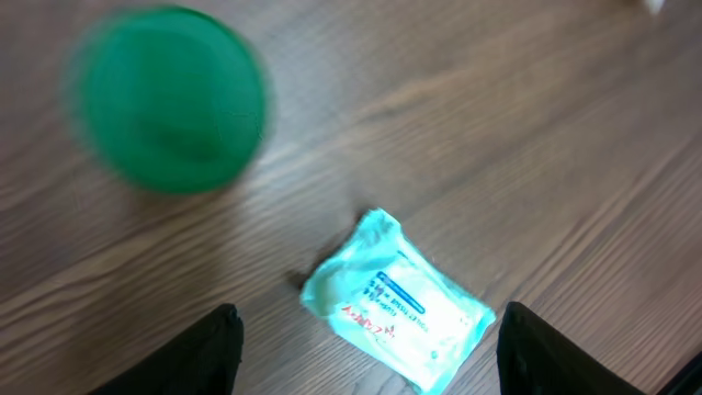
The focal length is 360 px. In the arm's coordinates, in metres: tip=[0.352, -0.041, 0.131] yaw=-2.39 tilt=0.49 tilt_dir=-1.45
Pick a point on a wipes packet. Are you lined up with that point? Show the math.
Wipes packet: at (391, 305)
Spot straight below the gripper: (287, 238)
Error right in the picture: about 0.060 m
Error up in the picture: about -0.040 m
Picture right, in the arm's axes = (cos(yaw), sin(yaw)) = (cos(-2.39), sin(-2.39)) = (-0.731, -0.683)
Picture up, in the arm's axes = (-sin(yaw), cos(yaw)) = (0.683, -0.731)
Move = error right * picture right + error up * picture up = 0.060 * (-0.731, -0.683) + (-0.040) * (0.683, -0.731) = (-0.071, -0.012) m
New position = tip + move = (0.352, -0.041) + (-0.071, -0.012) = (0.281, -0.053) m
Distance to move = sqrt((-0.071)^2 + (-0.012)^2) = 0.072 m
Lined up (within 0.02 m)? 0.072 >= 0.02, so no
